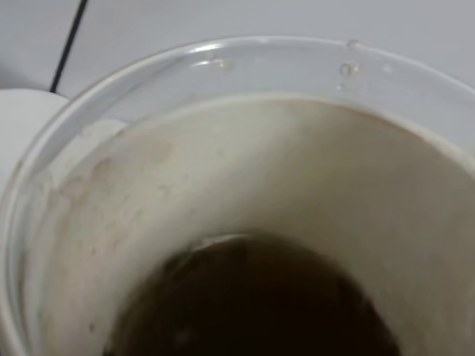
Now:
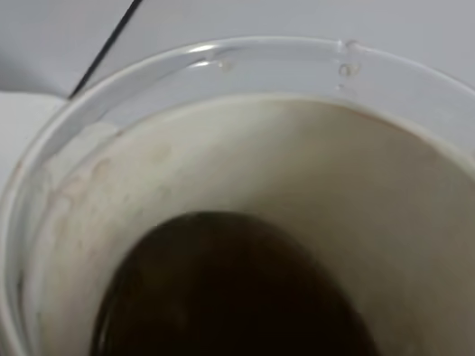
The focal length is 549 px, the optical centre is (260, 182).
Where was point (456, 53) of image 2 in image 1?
[425, 9]
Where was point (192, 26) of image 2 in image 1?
[163, 10]
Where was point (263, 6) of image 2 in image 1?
out of view
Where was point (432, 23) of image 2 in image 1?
out of view
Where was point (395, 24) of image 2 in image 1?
out of view
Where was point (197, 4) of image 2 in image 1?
out of view
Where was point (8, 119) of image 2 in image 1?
out of view
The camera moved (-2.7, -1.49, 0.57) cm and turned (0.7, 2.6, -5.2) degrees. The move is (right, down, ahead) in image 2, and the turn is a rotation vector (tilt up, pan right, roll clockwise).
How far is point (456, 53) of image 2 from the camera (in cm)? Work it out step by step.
Match in image 1: (425, 9)
Lens distortion: small
With the camera's turn undone = (425, 9) rotated by (-0.7, -2.6, 5.2) degrees = (412, 33)
Parallax in x = 412 − 456 = -44 px
Pixels from centre = 412 − 260 = 152 px
Depth = (focal length × move right − pixels from centre × move ahead) ÷ parallax = (549 × (-2.7) − 152 × 0.57) ÷ (-44) = (-1482.3 − 86.64) ÷ (-44) = -1568.94 ÷ (-44) = 35.7 cm
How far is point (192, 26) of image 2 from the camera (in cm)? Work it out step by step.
Match in image 1: (163, 10)
Lens distortion: small
With the camera's turn undone = (163, 10) rotated by (-0.7, -2.6, 5.2) degrees = (153, 7)
Parallax in x = 153 − 192 = -39 px
Pixels from centre = 153 − 260 = -107 px
Depth = (focal length × move right − pixels from centre × move ahead) ÷ parallax = (549 × (-2.7) − (-107) × 0.57) ÷ (-39) = (-1482.3 − (-60.99)) ÷ (-39) = -1421.31 ÷ (-39) = 36.4 cm
